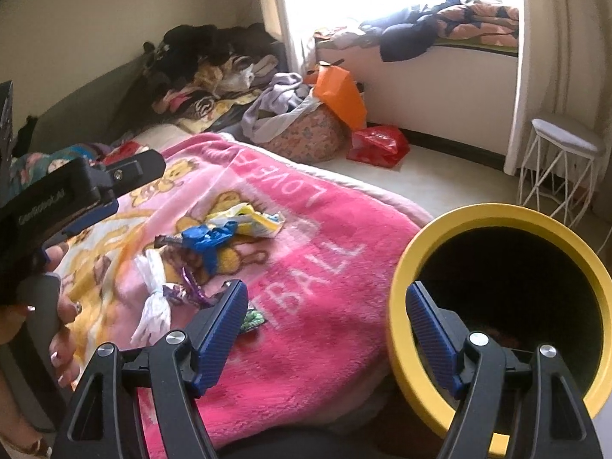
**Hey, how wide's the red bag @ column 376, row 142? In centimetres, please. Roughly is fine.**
36 cm.

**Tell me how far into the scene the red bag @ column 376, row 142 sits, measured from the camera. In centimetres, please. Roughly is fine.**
145 cm.

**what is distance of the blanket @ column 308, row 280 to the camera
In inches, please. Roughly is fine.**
11 in.

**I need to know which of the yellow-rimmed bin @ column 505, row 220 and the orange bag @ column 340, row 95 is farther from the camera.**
The orange bag.

